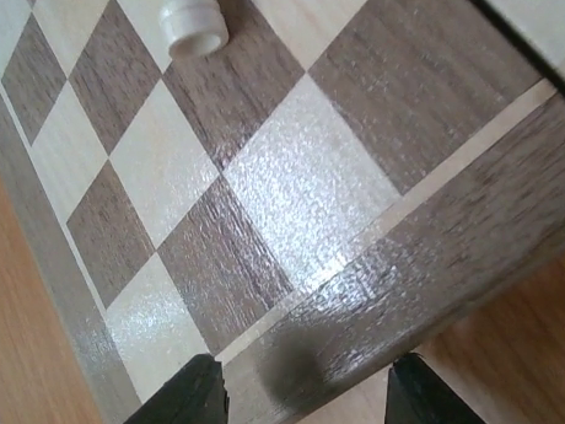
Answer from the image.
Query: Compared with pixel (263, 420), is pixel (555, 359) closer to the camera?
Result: Yep
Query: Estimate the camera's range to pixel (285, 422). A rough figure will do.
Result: 113 mm
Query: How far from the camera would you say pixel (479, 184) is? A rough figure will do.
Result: 87 mm
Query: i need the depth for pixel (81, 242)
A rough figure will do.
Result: 165 mm
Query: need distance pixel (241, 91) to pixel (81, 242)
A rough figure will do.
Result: 83 mm
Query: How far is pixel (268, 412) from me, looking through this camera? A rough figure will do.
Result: 115 mm
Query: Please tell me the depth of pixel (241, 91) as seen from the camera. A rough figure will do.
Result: 122 mm
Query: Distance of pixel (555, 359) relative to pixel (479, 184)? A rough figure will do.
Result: 37 mm
